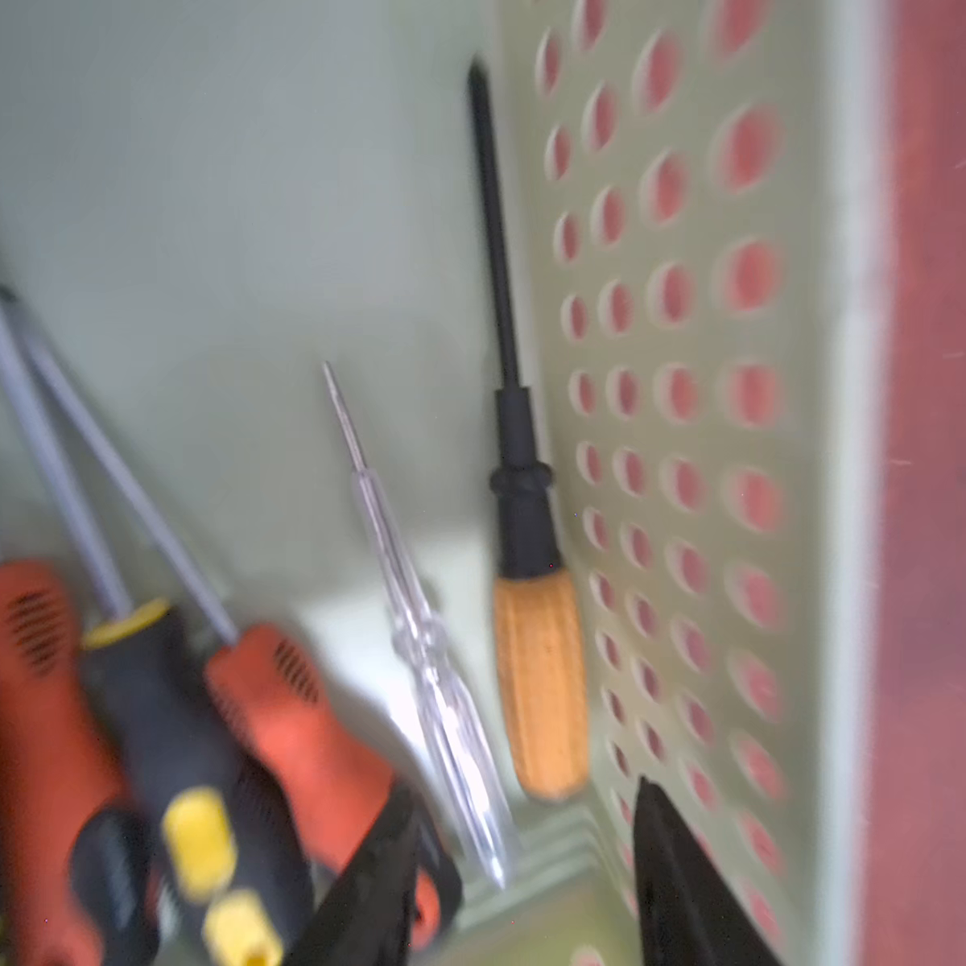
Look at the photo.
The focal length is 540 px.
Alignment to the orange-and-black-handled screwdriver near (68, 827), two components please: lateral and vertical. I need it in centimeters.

left 9.0 and down 1.3

